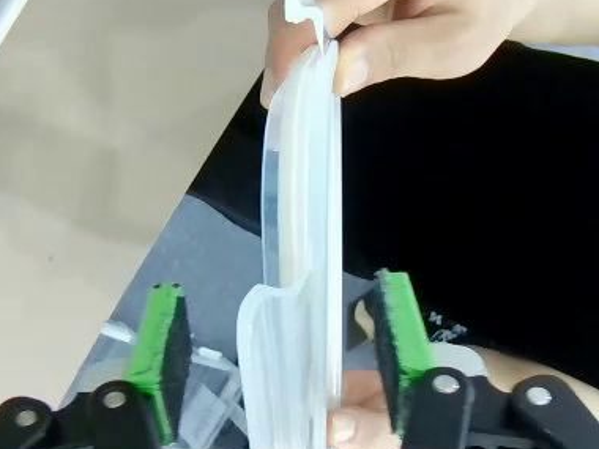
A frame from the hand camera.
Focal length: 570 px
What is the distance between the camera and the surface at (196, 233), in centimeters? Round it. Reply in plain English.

The range from the camera to the surface at (196, 233) is 179 centimeters.

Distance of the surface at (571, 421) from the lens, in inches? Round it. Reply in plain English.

Seen from the camera, the surface at (571, 421) lies at a depth of 3 inches.

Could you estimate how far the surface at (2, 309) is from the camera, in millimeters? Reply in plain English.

Looking through the camera, the surface at (2, 309) is about 490 millimeters away.

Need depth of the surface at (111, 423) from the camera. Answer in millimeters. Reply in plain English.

The distance from the camera to the surface at (111, 423) is 92 millimeters.

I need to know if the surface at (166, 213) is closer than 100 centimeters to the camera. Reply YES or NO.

YES.

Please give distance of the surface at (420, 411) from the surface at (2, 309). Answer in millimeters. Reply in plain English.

Between the surface at (420, 411) and the surface at (2, 309), the distance is 499 millimeters.

